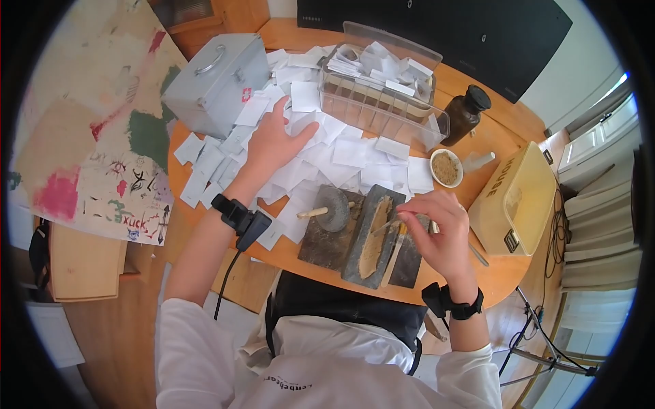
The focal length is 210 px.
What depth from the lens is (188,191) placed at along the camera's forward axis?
415 mm

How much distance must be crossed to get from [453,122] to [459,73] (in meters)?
0.80

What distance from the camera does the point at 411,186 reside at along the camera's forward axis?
42.4cm

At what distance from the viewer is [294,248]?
395 mm

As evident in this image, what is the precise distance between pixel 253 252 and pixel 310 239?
0.12m

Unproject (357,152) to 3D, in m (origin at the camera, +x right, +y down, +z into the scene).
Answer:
(0.063, -0.091, 0.418)

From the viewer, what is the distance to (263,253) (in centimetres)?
39.0

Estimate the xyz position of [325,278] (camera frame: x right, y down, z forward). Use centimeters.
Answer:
(-0.3, 15.6, 38.6)

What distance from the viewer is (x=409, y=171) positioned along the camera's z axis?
43.2 cm

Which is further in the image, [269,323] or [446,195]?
[269,323]

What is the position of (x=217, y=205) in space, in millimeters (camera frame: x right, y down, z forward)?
(-149, 10, 260)

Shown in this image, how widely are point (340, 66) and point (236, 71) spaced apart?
0.23 m

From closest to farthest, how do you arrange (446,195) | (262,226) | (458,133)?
(446,195) → (262,226) → (458,133)

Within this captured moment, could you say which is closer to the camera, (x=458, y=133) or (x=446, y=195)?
(x=446, y=195)

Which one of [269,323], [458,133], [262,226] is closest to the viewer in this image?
[262,226]

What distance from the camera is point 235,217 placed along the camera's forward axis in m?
0.27

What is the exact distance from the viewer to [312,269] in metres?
0.39

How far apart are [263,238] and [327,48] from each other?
0.55 m

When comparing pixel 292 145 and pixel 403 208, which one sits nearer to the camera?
pixel 403 208

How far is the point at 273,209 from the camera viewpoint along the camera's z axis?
1.354 ft

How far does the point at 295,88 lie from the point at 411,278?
18.62 inches

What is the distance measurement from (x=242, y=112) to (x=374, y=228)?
1.272ft

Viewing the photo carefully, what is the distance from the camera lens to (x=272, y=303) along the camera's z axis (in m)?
0.51
